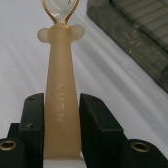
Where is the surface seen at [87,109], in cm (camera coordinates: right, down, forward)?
(0.1, 0.9, 8.1)

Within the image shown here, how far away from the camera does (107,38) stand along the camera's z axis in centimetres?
21.4

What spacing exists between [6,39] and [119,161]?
6.96 inches

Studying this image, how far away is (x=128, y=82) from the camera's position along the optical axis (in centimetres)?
18.9

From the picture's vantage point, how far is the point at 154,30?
0.222 meters

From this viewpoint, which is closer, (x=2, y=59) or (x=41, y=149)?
(x=41, y=149)

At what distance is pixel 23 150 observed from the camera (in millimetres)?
60

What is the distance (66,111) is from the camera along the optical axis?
81 millimetres

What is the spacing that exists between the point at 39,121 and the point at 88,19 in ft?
0.576

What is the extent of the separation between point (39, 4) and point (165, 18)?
5.04 inches

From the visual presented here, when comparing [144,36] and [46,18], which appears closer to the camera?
[144,36]

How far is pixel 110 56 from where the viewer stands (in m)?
0.202

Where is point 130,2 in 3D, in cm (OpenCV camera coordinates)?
(4.7, -8.5, 24.7)

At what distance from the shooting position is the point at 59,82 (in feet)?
0.282

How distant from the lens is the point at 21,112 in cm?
16.5

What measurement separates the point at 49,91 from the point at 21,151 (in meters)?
0.032

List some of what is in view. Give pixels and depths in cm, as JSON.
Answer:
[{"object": "baby spoon", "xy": [60, 99], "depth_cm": 8.2}]

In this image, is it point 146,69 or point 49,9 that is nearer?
point 49,9
